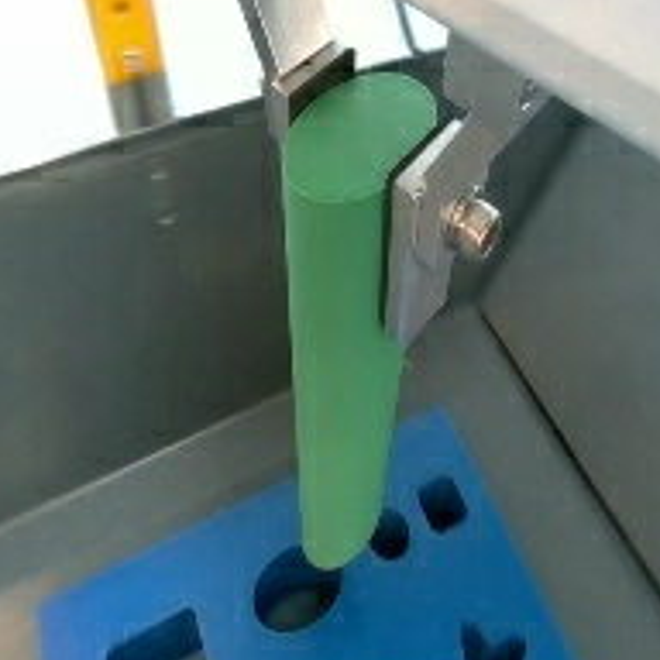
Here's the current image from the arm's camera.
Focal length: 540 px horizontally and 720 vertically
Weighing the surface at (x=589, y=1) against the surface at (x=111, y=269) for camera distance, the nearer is the surface at (x=589, y=1).
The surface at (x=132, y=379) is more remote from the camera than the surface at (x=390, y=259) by 205 millimeters.
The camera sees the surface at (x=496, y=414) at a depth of 377 millimeters.
